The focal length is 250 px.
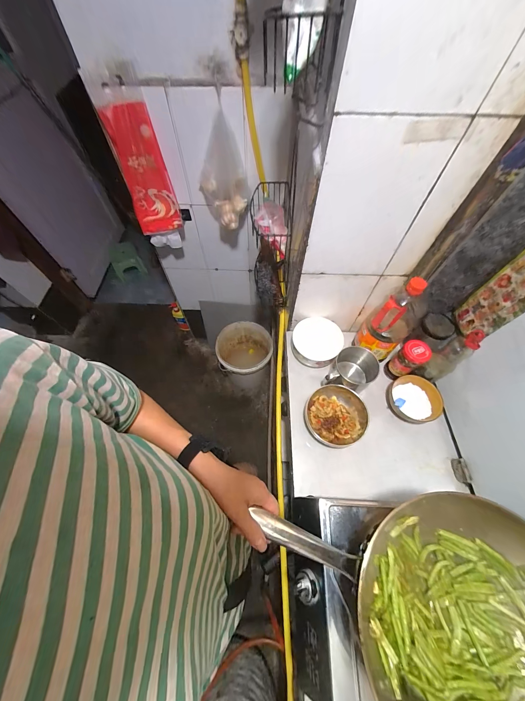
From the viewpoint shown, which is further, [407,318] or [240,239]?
[240,239]

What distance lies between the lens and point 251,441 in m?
1.378

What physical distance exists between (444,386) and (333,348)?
0.321m

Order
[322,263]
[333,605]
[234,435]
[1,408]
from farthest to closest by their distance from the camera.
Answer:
1. [234,435]
2. [322,263]
3. [333,605]
4. [1,408]

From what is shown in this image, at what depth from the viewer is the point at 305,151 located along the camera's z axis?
0.671m

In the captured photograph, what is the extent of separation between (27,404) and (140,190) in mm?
818

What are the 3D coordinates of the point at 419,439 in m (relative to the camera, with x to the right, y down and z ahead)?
(0.422, 0.240, 0.672)

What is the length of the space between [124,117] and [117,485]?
0.884 metres

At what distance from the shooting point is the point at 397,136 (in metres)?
0.384

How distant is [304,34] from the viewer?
37.7 cm

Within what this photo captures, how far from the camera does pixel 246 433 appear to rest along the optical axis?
1407mm

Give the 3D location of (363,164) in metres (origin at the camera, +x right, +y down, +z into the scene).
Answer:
(0.167, -0.305, 0.420)

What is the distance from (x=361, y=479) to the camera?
0.607 m

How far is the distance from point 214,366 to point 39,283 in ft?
3.526

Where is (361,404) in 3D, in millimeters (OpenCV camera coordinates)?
(272, 151, 687)

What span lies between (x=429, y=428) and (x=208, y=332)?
1.226 m

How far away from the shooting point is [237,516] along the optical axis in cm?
33.6

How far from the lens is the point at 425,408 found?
25.98 inches

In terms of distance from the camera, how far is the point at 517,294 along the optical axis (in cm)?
53.7

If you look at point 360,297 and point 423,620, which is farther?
point 360,297

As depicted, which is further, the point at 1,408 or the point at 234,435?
the point at 234,435

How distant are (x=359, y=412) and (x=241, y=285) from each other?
80.8 cm

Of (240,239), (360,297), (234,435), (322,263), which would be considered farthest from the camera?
(234,435)
